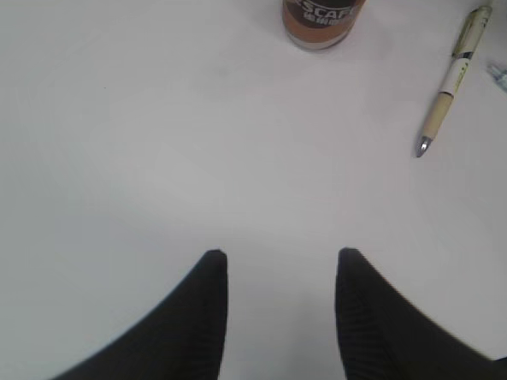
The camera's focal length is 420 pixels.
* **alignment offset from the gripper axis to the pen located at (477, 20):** 16 centimetres to the right; 6 centimetres up
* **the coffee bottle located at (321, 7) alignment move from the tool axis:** 3 centimetres to the right; 7 centimetres up
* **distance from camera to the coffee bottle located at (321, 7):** 27 centimetres
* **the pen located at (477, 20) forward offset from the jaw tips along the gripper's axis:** 26 centimetres
